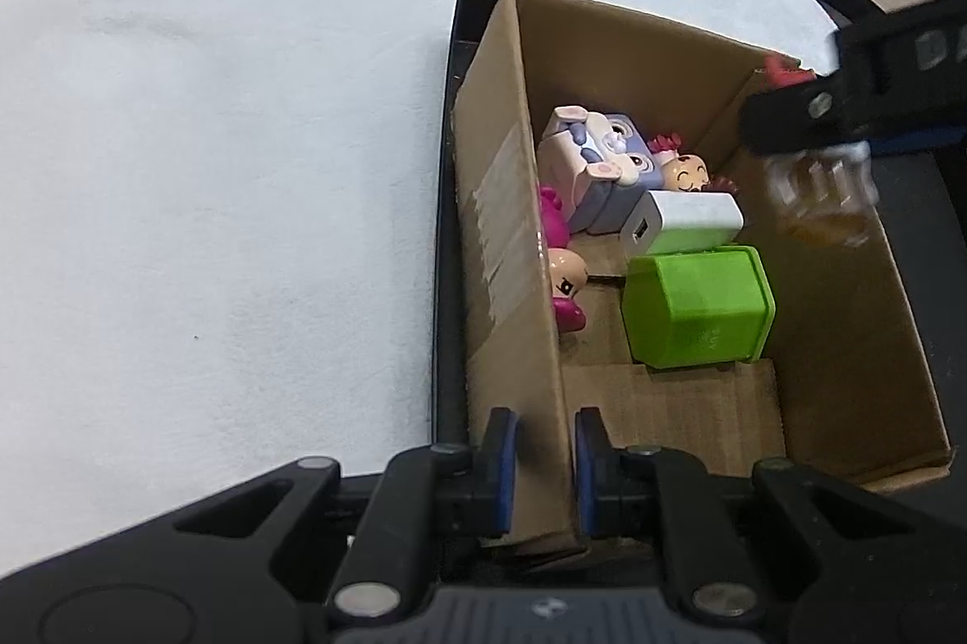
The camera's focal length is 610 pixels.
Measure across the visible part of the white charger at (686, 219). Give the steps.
True size ≈ 5.6 cm
Edge pixels: (622, 229), (740, 211)
Size in the image = sqrt((740 - 622)^2 + (229 - 211)^2) = 119 px
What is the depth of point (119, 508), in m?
0.181
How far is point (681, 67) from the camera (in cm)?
26.8
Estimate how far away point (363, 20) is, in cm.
33.1
